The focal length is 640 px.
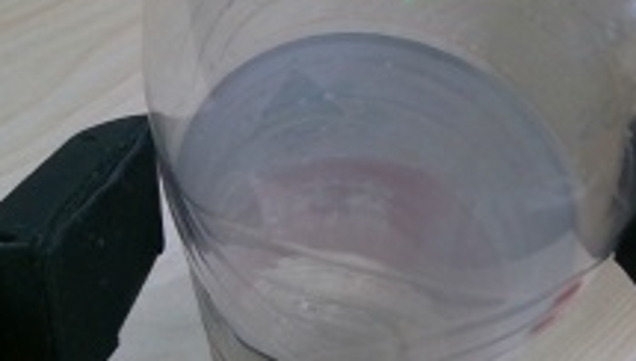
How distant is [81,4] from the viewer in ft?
0.948

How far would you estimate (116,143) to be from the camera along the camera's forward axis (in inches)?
3.53

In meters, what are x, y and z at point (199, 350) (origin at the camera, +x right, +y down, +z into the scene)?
(-0.038, 0.054, 0.214)

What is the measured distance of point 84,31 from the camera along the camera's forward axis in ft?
0.921

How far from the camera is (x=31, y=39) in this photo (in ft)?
0.909

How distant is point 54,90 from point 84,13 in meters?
0.044

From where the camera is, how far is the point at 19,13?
28.5 centimetres

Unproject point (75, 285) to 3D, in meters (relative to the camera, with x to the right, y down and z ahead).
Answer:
(-0.027, 0.012, 0.075)

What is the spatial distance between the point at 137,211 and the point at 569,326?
0.177 metres

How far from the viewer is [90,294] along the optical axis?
0.256 feet

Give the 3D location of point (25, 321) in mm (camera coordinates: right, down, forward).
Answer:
(-31, 15, 71)

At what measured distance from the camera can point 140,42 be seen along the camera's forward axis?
27.9cm

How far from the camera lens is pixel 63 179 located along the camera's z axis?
0.080 metres

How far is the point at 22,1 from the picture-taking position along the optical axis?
28.9 cm
